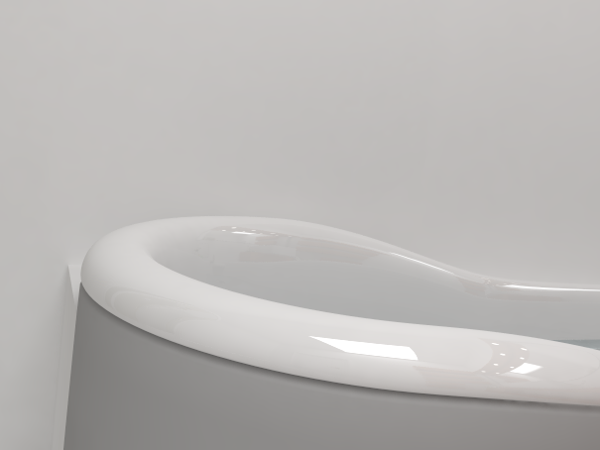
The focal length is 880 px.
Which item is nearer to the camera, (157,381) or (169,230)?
(157,381)

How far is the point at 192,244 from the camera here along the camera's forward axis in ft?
6.12

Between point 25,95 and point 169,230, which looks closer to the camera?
point 169,230

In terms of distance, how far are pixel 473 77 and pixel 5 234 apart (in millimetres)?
1224

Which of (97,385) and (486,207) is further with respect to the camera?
(486,207)

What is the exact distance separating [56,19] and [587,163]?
4.70 ft

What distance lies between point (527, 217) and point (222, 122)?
87 cm

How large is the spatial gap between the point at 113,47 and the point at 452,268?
3.10ft

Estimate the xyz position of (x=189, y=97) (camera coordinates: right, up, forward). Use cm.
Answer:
(-26, 30, 207)

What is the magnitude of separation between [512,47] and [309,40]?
54cm

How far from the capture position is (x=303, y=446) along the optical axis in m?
1.21

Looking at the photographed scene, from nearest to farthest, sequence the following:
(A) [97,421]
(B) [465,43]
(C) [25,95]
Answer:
(A) [97,421] → (C) [25,95] → (B) [465,43]

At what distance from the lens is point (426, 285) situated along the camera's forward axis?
2.10m

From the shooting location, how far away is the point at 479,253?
2369 mm

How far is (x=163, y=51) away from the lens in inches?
79.8

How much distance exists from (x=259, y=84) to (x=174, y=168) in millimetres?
290

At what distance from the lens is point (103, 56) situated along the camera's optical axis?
1.99 m

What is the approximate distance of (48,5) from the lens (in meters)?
1.93

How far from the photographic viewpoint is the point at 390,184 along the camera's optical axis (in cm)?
226

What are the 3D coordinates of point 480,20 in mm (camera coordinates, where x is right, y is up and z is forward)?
(457, 521, 2248)

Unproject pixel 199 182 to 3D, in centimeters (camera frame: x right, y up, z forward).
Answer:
(-24, 10, 211)

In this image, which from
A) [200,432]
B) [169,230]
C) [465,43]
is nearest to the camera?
[200,432]

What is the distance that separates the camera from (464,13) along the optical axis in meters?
2.23
